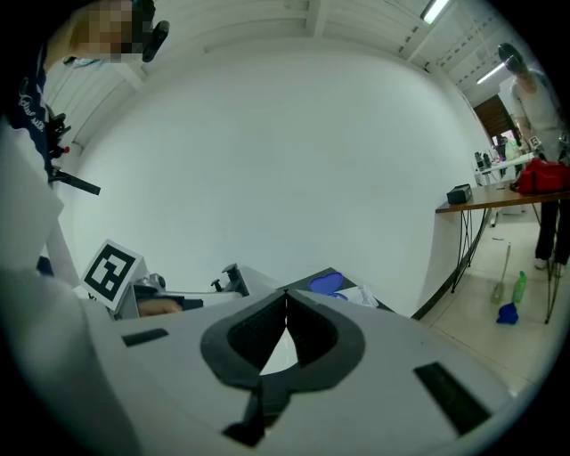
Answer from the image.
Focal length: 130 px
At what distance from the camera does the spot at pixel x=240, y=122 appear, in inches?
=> 22.6
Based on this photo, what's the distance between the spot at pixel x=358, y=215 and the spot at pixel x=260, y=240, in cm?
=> 48.2
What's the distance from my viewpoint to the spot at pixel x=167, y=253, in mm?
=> 541
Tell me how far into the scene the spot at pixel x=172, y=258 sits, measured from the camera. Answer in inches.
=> 21.4
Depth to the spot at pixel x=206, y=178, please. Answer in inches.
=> 22.1
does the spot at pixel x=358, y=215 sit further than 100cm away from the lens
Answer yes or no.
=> no
